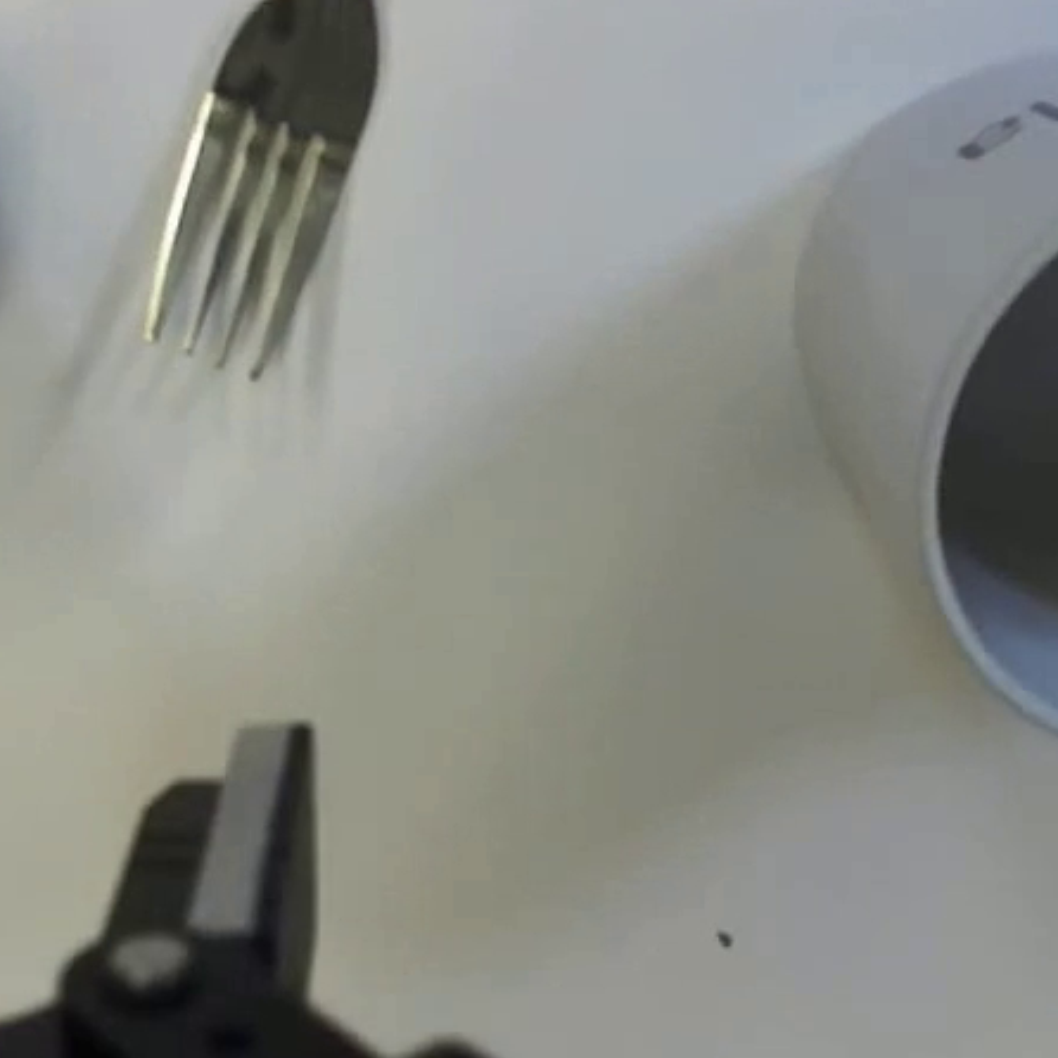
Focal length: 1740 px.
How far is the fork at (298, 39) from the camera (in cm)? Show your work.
Real size ≈ 2.3 cm
Endpoints: (246, 22), (379, 66)
Size in the image = √((379 − 246)² + (66 − 22)²) = 140 px
Depth = focal length × real size / size in the image = 1740 × 2.3 / 140 = 28.6 cm
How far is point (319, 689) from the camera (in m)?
0.334
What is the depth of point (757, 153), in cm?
29.3
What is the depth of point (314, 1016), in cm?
11.2
